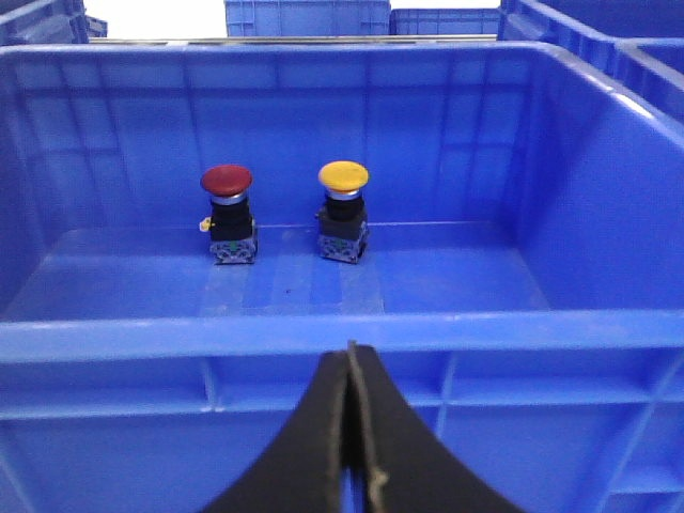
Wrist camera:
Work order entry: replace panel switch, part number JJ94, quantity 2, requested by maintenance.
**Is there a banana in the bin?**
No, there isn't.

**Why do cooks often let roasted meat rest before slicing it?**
Resting helps the meat hold on to more of its juices when it is cut.

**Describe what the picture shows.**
A dark gripper points toward an open blue plastic bin holding two push buttons, one with a red cap and one with a yellow-orange cap.

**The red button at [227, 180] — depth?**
387 millimetres

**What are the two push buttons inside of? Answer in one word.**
Bin

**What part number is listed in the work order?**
JJ94

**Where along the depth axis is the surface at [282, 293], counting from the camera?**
392 millimetres

